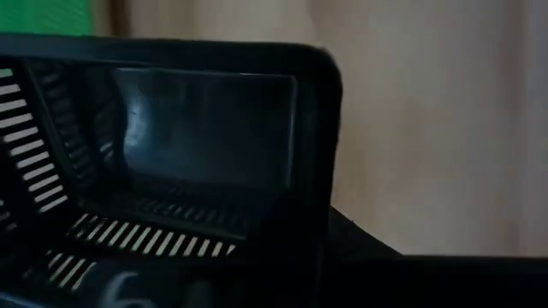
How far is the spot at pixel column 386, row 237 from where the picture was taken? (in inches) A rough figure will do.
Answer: The z-distance from the camera to the spot at pixel column 386, row 237 is 9 inches.
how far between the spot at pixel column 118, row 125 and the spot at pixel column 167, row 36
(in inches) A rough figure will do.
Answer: In the real scene, the spot at pixel column 118, row 125 and the spot at pixel column 167, row 36 are separated by 5 inches, point to point.
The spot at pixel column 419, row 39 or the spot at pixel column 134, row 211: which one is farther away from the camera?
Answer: Of the spot at pixel column 419, row 39 and the spot at pixel column 134, row 211, the more remote from the camera is the spot at pixel column 419, row 39.
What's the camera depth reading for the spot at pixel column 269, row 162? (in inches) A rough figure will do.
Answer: From the lens, the spot at pixel column 269, row 162 is about 6 inches away.
